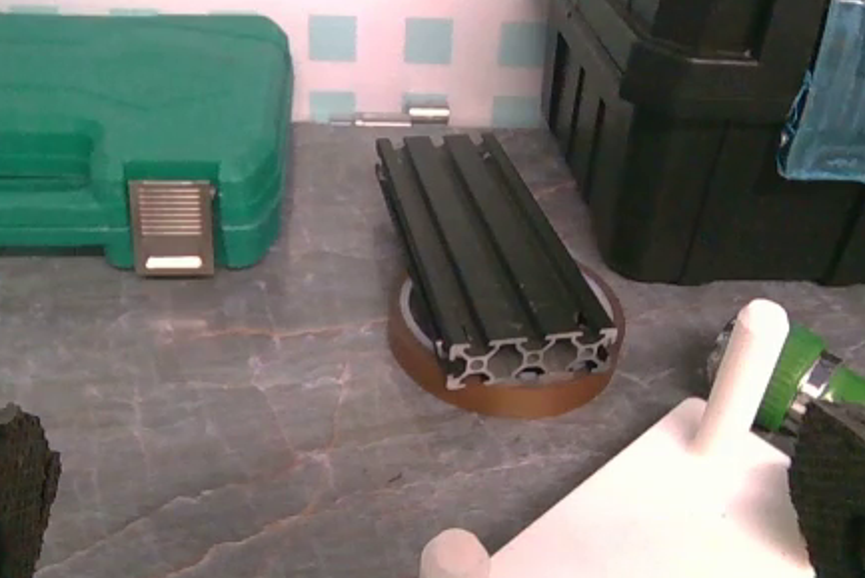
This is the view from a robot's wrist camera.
[INFO] fingertip approach distance the plate at column 674, row 561 (centimeters): 8.4
[INFO] lateral move to align with the plate at column 674, row 561 (centimeters): right: 6.9
[INFO] the plate at column 674, row 561 height off gripper centerline, wrist view (centimeters): down: 11.3
